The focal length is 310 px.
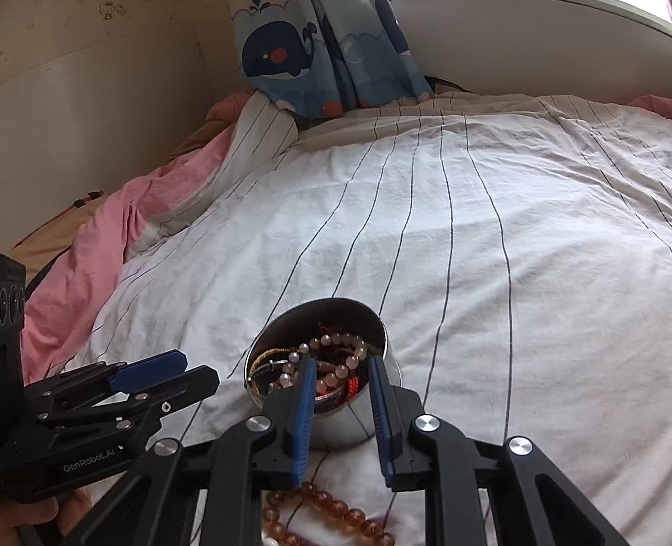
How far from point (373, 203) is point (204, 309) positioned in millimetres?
273

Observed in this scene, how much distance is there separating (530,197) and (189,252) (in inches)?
20.03

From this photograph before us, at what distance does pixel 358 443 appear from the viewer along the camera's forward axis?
170mm

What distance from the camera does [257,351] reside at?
0.206 metres

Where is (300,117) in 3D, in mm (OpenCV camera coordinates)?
(-107, -463, 821)

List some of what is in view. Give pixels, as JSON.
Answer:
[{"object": "amber bead bracelet", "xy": [337, 534]}]

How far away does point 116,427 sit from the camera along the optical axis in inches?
3.44

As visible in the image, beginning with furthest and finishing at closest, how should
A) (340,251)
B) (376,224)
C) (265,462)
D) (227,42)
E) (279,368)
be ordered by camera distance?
(227,42) > (376,224) > (340,251) > (279,368) > (265,462)

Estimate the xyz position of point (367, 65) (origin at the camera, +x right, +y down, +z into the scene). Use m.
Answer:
(0.089, -0.609, 0.737)

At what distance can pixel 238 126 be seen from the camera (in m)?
0.660

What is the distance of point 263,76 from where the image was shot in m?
0.782

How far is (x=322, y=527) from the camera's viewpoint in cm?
12.9

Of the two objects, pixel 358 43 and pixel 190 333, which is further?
pixel 358 43

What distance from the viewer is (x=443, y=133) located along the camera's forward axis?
1.888 feet

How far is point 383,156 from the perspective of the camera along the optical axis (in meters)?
0.579

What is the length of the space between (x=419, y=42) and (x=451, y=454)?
103.2 cm

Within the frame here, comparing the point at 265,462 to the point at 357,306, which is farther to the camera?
the point at 357,306

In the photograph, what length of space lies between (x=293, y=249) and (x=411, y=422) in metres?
0.299
